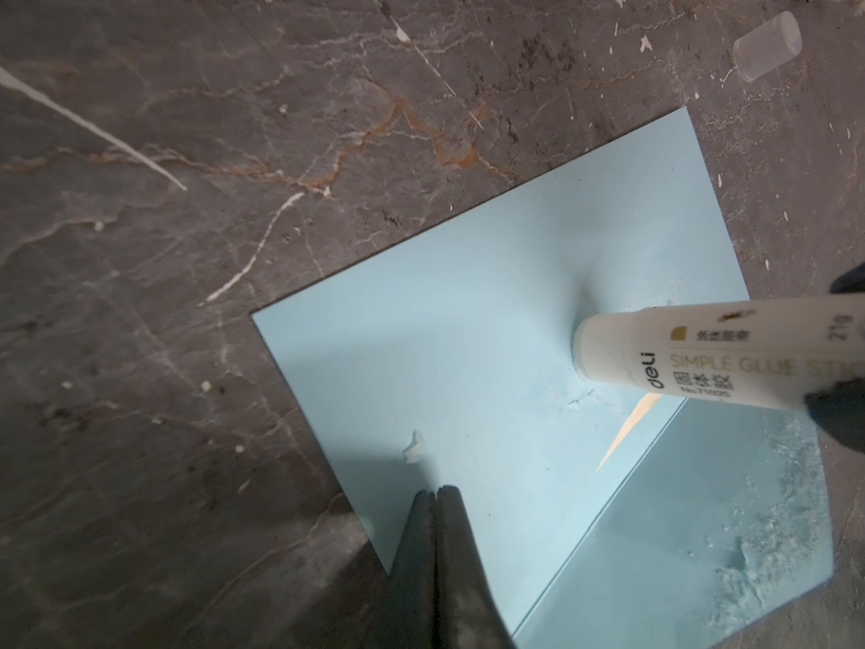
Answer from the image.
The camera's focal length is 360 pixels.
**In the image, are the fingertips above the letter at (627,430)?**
No.

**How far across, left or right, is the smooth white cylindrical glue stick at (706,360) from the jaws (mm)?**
Probably 69 mm right.

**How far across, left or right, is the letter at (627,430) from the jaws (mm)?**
Probably 74 mm right.

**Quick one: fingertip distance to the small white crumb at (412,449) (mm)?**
Around 17 mm, I'd say.

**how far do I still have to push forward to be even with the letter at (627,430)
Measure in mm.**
Approx. 42 mm.

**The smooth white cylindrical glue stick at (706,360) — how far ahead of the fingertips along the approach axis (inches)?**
Estimated 0.6 in.

